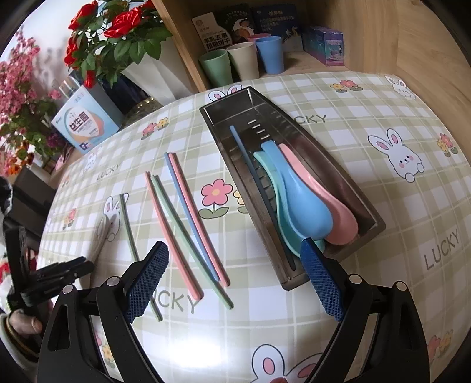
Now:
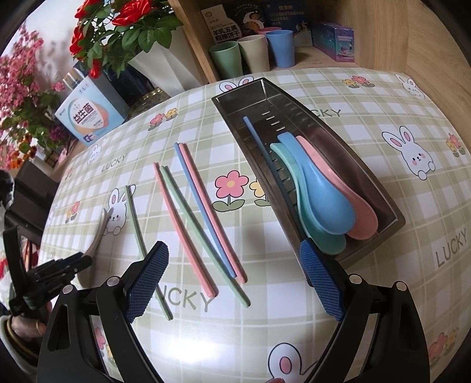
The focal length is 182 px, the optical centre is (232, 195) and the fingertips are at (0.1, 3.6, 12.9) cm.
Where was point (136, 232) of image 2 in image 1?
[129, 238]
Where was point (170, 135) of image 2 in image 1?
[160, 144]
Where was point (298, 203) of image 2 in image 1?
[277, 210]
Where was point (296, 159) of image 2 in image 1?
[277, 167]
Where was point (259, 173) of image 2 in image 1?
[239, 182]
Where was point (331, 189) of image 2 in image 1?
[311, 195]
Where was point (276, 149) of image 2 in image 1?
[259, 157]
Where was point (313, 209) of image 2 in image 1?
[291, 215]
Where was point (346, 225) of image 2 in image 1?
[324, 230]
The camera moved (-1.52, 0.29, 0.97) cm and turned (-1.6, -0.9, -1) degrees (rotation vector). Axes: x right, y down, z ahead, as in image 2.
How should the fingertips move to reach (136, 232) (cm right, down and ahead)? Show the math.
Same point in image 1: (129, 238)
Lens distortion: too large to triangulate
Estimated depth ≈ 22.7 cm
Right of the camera ≈ -13.5 cm
Down from the camera ≈ 5.2 cm
From the fingertips = (right, down, depth) - fingertips = (-13.5, 5.2, 22.7) - (0.1, 3.6, 12.9) = (-13.6, 1.6, 9.8) cm
Is that point where the fingertips would close? no
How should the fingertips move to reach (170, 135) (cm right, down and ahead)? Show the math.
Same point in image 1: (160, 144)
Lens distortion: small
Corrected for the turn = (160, 144) rotated by (1.6, 0.9, 1) degrees = (164, 138)
Parallax in x = 164 - 170 = -6 px, too small to triangulate
Estimated depth ≈ 31.7 cm
Right of the camera ≈ -11.8 cm
Down from the camera ≈ -11.5 cm
From the fingertips = (right, down, depth) - fingertips = (-11.8, -11.5, 31.7) - (0.1, 3.6, 12.9) = (-11.9, -15.1, 18.8) cm
Is that point where the fingertips would close? no
